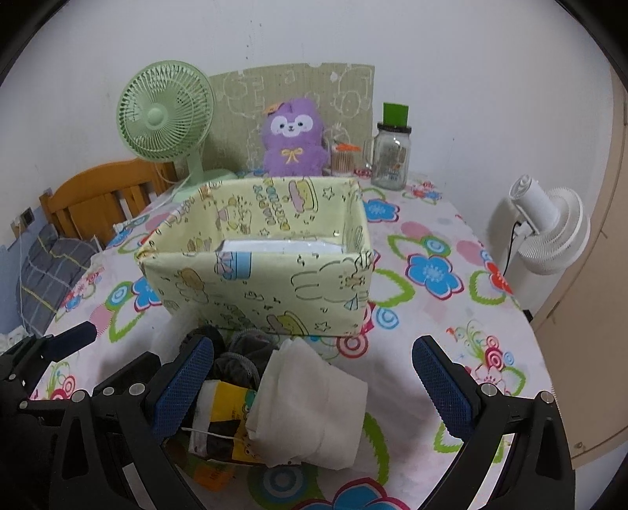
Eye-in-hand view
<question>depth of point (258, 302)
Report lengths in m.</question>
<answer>approximately 0.186 metres</answer>
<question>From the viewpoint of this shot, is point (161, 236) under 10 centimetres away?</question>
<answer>no</answer>
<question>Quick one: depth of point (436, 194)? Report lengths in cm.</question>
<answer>approximately 47.1 centimetres</answer>
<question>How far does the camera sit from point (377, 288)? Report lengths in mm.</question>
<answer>approximately 268 millimetres</answer>
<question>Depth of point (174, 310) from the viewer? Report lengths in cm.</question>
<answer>approximately 21.0 centimetres</answer>
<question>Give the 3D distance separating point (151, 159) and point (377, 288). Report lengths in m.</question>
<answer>approximately 0.489 metres</answer>
